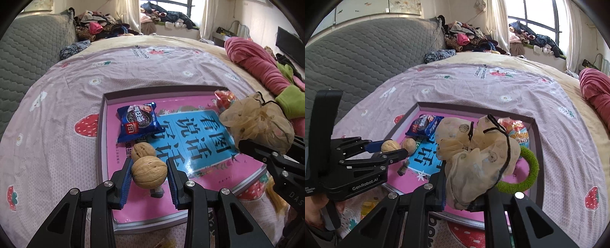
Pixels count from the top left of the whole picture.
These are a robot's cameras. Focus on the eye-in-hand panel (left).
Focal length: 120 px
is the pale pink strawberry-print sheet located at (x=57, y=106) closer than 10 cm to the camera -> No
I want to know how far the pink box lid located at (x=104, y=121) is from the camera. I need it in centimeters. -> 18.7
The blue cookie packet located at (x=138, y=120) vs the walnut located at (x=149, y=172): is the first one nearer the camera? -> No
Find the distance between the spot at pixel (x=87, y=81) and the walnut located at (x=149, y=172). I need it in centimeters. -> 31.3
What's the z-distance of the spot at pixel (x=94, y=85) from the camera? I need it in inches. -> 10.5
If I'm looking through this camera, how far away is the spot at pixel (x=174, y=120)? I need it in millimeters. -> 209
